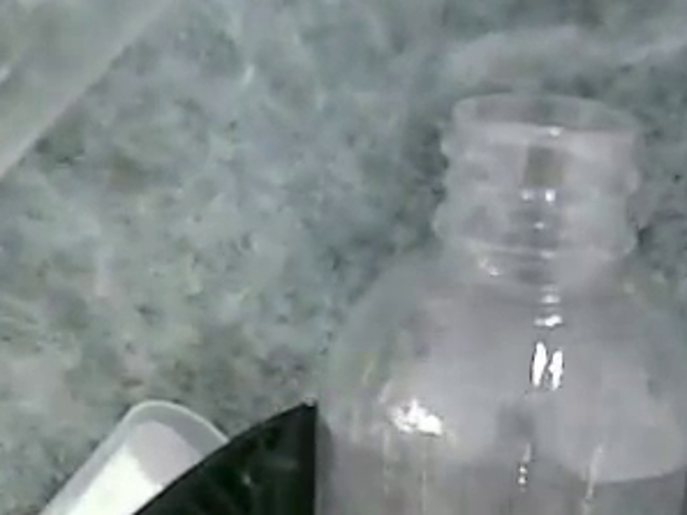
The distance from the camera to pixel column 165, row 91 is 5in.
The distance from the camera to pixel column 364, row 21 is 5in.
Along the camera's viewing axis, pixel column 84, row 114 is 5in out.
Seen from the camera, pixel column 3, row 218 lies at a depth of 5in.
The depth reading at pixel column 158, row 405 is 5in.
